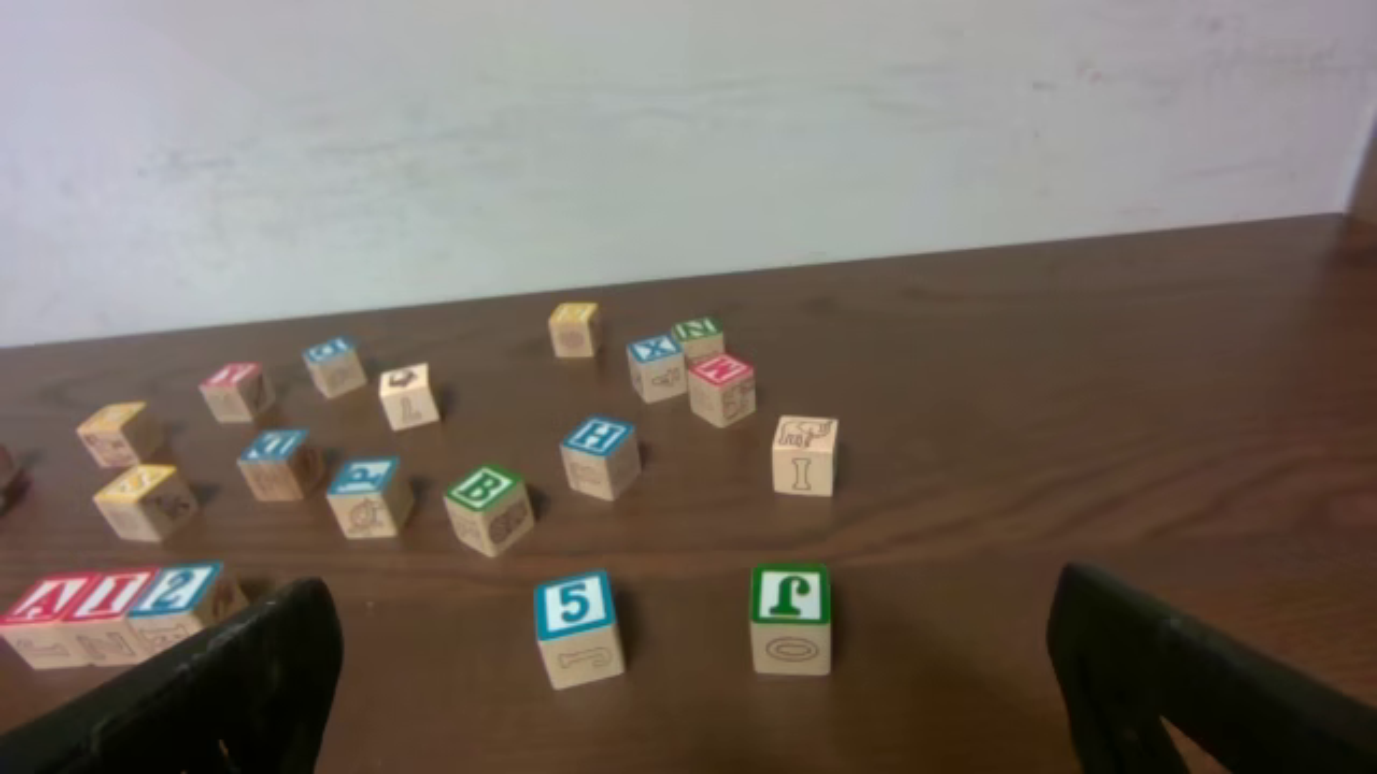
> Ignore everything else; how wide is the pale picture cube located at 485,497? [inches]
I'd put it at 1.6in.
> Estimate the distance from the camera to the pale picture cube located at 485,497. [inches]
The depth is 13.3in.
